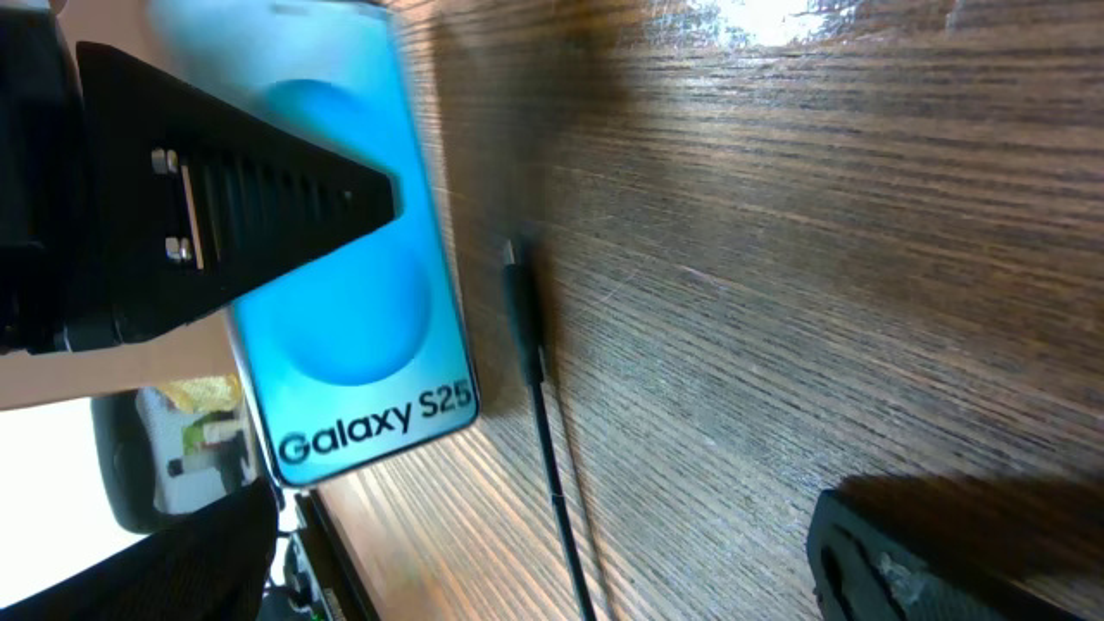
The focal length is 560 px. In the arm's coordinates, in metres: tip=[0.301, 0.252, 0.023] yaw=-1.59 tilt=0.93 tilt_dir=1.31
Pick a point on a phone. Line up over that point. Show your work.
Phone: at (351, 347)
Where the gripper would land: (694, 449)
Gap right in the picture ≈ -0.095 m
Gap up in the picture ≈ 0.006 m
Picture right, in the arm's axes = (cos(yaw), sin(yaw)) = (cos(-1.59), sin(-1.59)) = (-0.019, -1.000)
Picture up, in the arm's axes = (-sin(yaw), cos(yaw)) = (1.000, -0.019)
Move = gap right × picture right + gap up × picture up = -0.095 × (-0.019, -1.000) + 0.006 × (1.000, -0.019) = (0.008, 0.095) m
Target = tip + move = (0.301, 0.252) + (0.008, 0.095) = (0.309, 0.347) m
Length of the move = √(0.008² + 0.095²) = 0.095 m
Lined up already (within 0.02 m)? 0.095 ≥ 0.02, so no
